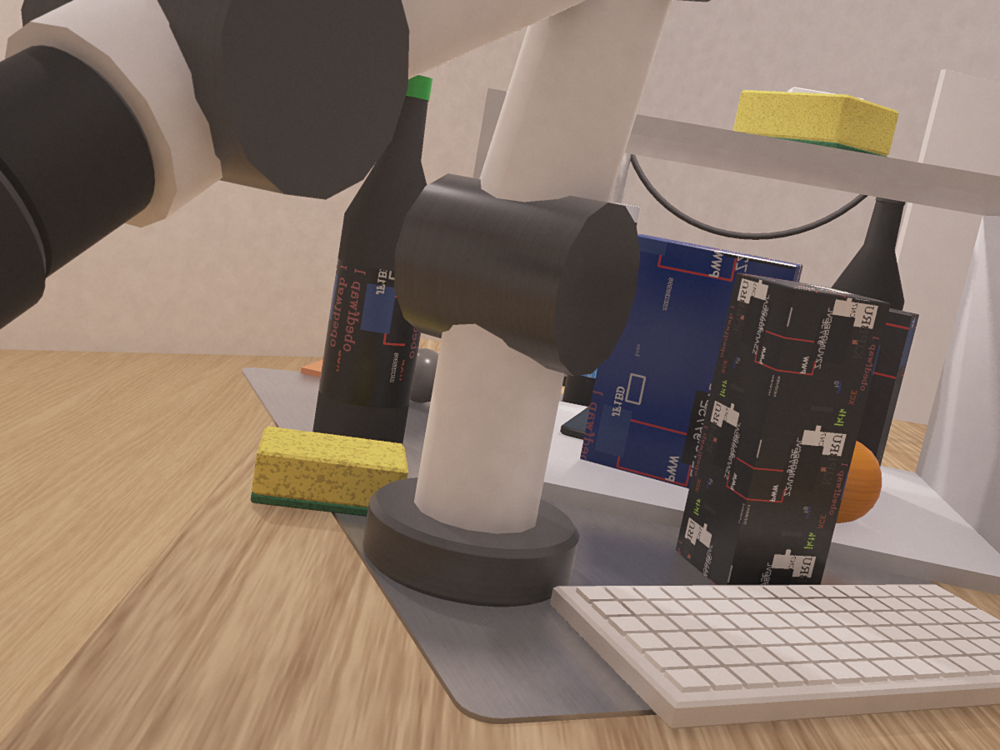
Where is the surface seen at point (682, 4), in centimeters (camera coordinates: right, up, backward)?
(75.9, 154.3, -423.2)

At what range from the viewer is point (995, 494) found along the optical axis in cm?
84.3

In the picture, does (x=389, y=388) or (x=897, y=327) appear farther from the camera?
(x=897, y=327)

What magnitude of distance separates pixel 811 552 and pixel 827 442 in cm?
7.6

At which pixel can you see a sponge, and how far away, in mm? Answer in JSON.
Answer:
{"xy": [323, 470], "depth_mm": 668}

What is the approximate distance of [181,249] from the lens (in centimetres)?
384.0

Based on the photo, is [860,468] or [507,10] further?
[860,468]

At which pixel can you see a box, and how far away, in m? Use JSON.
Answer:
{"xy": [779, 431], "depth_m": 0.641}

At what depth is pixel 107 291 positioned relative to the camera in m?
3.703

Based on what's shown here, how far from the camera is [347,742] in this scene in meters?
0.422

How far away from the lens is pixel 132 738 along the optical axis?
1.306 ft

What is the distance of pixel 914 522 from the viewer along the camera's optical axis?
2.818 feet

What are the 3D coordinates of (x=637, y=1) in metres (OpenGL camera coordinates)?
(0.077, 0.209, -0.569)

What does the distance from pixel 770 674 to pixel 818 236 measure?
345.6 centimetres

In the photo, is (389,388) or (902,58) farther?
(902,58)

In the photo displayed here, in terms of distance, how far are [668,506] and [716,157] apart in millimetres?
288

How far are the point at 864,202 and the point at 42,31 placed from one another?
3.611 meters

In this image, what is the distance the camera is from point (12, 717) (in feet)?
4.794

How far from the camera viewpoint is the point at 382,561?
585 mm
